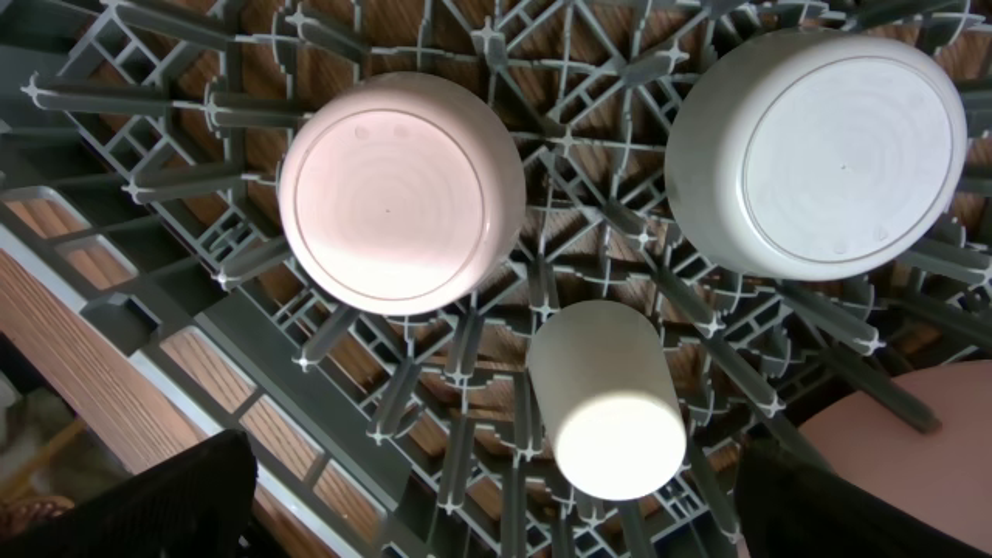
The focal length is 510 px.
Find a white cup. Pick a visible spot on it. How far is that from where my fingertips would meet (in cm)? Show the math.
Where the fingertips would meet: pixel (492, 458), depth ≈ 9.5 cm
White cup: pixel (600, 378), depth ≈ 21.6 cm
Ahead = object depth - fingertip depth = 21.6 - 9.5 = 12.1 cm
Right of the fingertips ≈ 4.5 cm
Down from the fingertips ≈ 0.9 cm
Total distance = √(ahead² + right² + down²) = √(12.1² + 4.5² + 0.9²) = 12.9 cm
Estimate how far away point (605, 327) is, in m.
0.252
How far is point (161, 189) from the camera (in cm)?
23.0
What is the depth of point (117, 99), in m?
0.245
